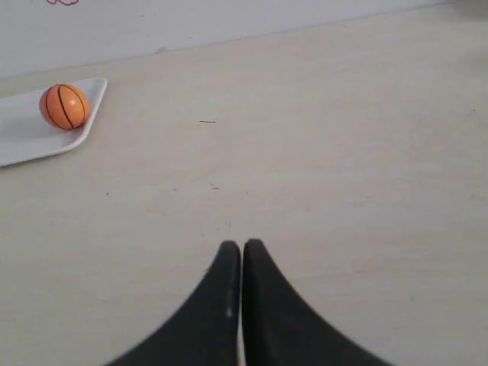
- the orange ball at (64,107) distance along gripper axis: 0.372 m
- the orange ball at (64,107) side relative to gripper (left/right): left
